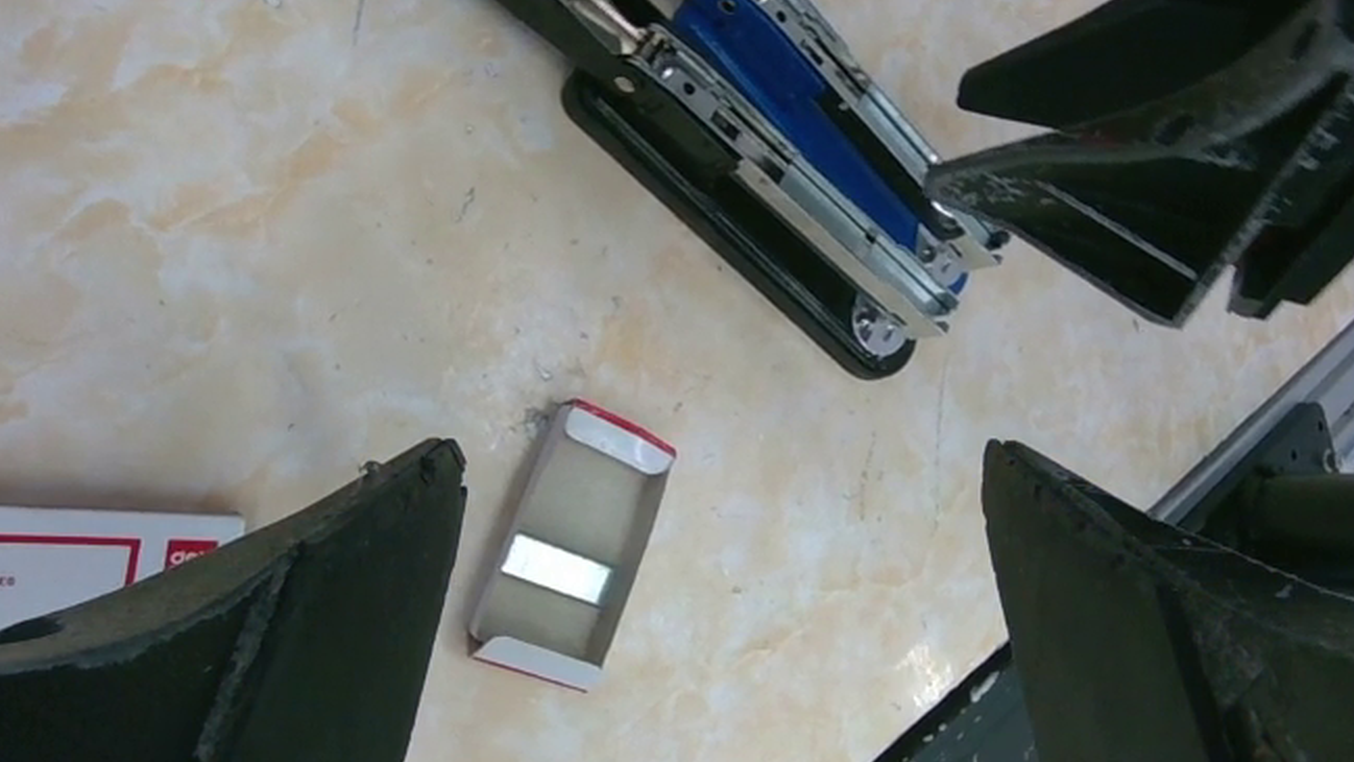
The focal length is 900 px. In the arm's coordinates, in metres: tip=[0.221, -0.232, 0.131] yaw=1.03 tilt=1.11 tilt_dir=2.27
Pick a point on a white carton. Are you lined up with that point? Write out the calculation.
White carton: pixel (9, 568)
Spot straight below the gripper: (479, 469)
Error right in the picture ≈ -0.100 m
Error up in the picture ≈ -0.022 m
Picture right, in the arm's axes = (cos(yaw), sin(yaw)) = (cos(1.03), sin(1.03)) = (0.515, 0.857)
Picture up, in the arm's axes = (-sin(yaw), cos(yaw)) = (-0.857, 0.515)
Move = error right × picture right + error up × picture up = -0.100 × (0.515, 0.857) + (-0.022) × (-0.857, 0.515) = (-0.033, -0.097) m
Goal = tip + move = (0.221, -0.232) + (-0.033, -0.097) = (0.188, -0.329) m
Distance to move = √((-0.033)² + (-0.097)²) = 0.102 m
Lined up (within 0.02 m)? 0.102 ≥ 0.02, so no
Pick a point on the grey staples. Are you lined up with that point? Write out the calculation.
Grey staples: pixel (555, 568)
Spot straight below the gripper: (479, 469)
Error right in the picture ≈ 0.023 m
Error up in the picture ≈ -0.028 m
Picture right, in the arm's axes = (cos(yaw), sin(yaw)) = (cos(1.03), sin(1.03)) = (0.515, 0.857)
Picture up, in the arm's axes = (-sin(yaw), cos(yaw)) = (-0.857, 0.515)
Move = error right × picture right + error up × picture up = 0.023 × (0.515, 0.857) + (-0.028) × (-0.857, 0.515) = (0.036, 0.005) m
Goal = tip + move = (0.221, -0.232) + (0.036, 0.005) = (0.257, -0.227) m
Distance to move = √(0.036² + 0.005²) = 0.036 m
Lined up (within 0.02 m)? 0.036 ≥ 0.02, so no
